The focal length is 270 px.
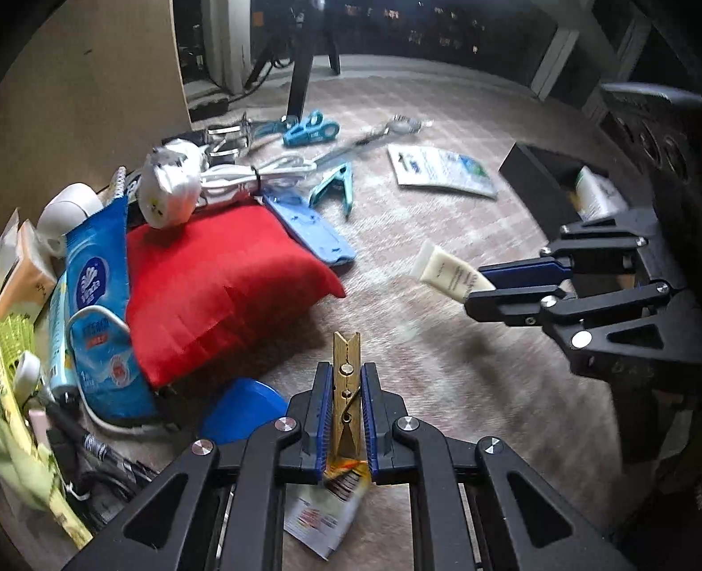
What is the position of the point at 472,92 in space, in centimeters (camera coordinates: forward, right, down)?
(40.2, 23.9, -38.3)

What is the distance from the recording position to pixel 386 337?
5.99 inches

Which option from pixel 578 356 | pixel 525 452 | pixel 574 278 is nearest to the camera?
pixel 578 356

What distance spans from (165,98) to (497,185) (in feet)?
1.113

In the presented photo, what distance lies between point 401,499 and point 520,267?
0.142 m

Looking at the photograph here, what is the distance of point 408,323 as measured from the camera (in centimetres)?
15.8

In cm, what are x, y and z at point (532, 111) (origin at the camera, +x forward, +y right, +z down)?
(45.8, 44.2, -43.3)

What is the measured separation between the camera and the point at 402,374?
143mm

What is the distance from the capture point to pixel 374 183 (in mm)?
211

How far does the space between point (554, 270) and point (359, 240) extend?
12.3cm

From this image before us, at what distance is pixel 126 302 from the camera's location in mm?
101

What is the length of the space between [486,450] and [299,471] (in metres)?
0.053

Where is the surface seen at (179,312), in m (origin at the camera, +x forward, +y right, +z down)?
(0.092, -0.068, 0.010)

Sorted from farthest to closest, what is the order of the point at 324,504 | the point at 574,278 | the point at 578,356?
the point at 574,278
the point at 324,504
the point at 578,356

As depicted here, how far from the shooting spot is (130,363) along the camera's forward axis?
98 millimetres

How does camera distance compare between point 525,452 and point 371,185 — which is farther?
point 371,185

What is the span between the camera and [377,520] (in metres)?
0.103

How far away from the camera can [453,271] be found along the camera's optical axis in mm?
143

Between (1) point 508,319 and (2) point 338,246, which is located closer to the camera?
(1) point 508,319

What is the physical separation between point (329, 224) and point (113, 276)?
0.140 meters

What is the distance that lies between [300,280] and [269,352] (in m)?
0.046

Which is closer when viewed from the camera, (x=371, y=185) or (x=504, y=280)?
(x=504, y=280)

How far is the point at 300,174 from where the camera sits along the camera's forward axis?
16.3cm
